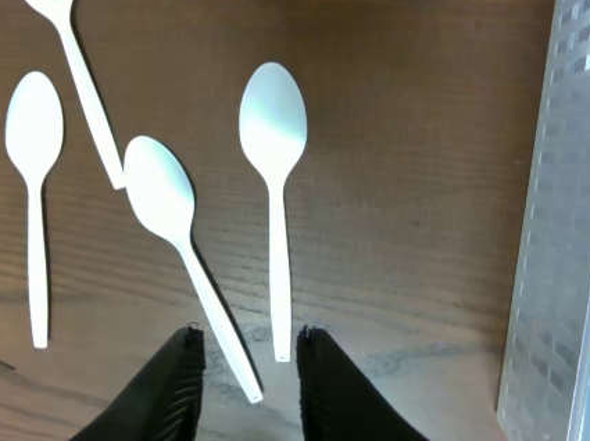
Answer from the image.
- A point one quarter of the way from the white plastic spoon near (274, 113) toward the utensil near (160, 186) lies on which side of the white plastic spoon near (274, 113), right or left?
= left
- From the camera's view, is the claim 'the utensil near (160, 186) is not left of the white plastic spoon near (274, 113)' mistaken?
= yes
